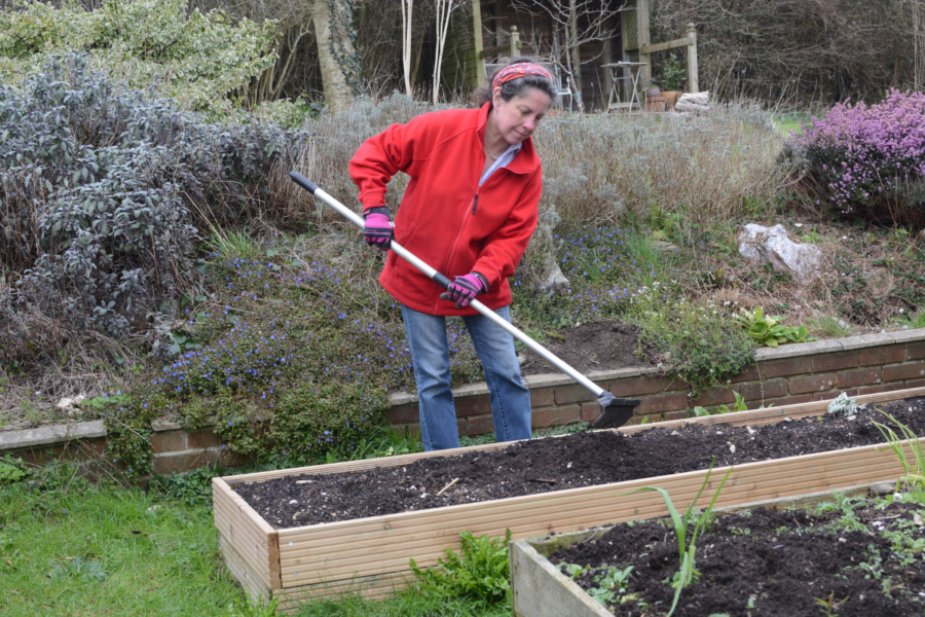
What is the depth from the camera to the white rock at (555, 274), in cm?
469.9
